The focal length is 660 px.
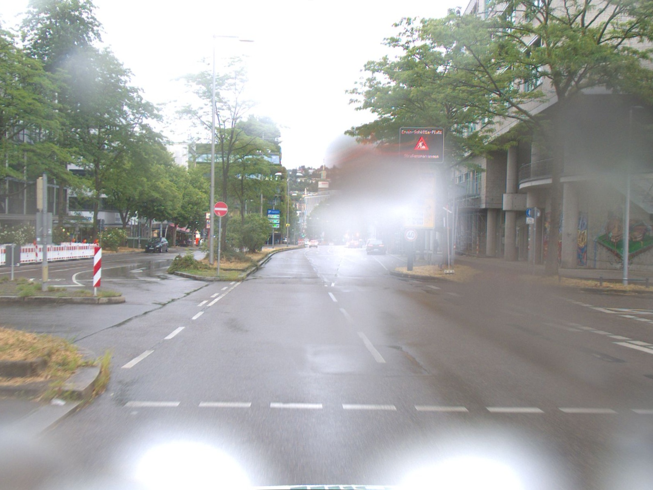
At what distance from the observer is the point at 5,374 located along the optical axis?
649cm

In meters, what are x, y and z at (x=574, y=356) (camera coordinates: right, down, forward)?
(3.53, 1.52, 9.51)

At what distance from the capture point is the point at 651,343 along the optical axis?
35.7 feet

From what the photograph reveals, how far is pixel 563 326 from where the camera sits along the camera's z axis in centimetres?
1324

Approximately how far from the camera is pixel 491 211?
5697 cm

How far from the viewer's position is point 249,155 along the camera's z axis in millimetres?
41799

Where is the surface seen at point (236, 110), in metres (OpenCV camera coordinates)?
(-5.20, -7.42, 38.16)

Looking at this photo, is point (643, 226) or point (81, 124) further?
point (81, 124)

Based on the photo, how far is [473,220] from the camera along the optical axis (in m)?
60.1

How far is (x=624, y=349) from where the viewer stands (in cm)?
1030

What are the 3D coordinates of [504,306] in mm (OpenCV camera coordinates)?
(4633, 1515, 17341)

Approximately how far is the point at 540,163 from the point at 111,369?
3998 cm

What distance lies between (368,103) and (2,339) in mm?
29868

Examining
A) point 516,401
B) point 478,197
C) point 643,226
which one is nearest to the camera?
point 516,401

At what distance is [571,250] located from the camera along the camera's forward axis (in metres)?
36.3

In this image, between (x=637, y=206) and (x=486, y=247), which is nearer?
(x=637, y=206)

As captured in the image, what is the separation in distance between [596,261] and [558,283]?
14022 millimetres

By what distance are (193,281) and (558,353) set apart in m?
17.9

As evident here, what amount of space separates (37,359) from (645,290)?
804 inches

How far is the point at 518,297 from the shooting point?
781 inches

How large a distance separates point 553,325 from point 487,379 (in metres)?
6.32

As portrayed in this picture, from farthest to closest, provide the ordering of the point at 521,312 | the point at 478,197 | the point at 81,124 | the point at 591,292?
the point at 478,197, the point at 81,124, the point at 591,292, the point at 521,312

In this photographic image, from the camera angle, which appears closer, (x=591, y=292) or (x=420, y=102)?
(x=591, y=292)
